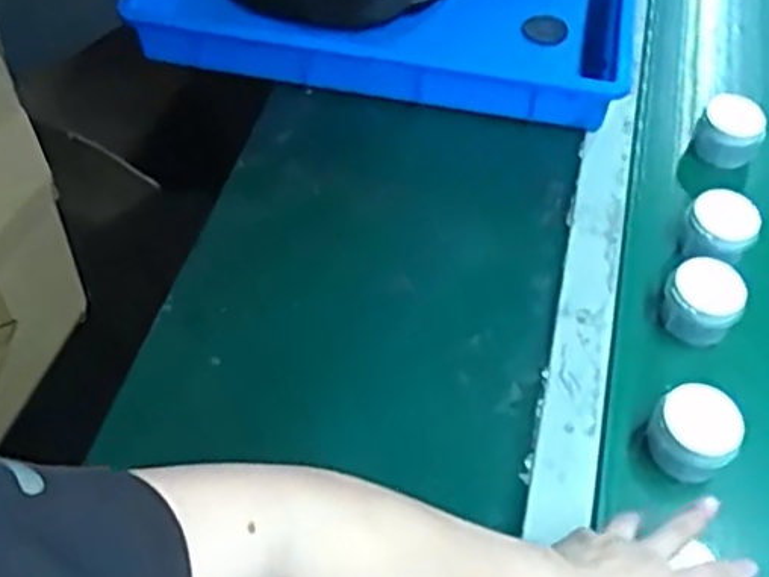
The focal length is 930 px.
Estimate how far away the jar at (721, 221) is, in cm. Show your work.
Edge pixels: (683, 226), (761, 226)
Real size ≈ 7.5 cm
Size in the image = 761 - 683 = 78 px
Depth = focal length * real size / size in the image = 930 * 7.5 / 78 = 89.4 cm
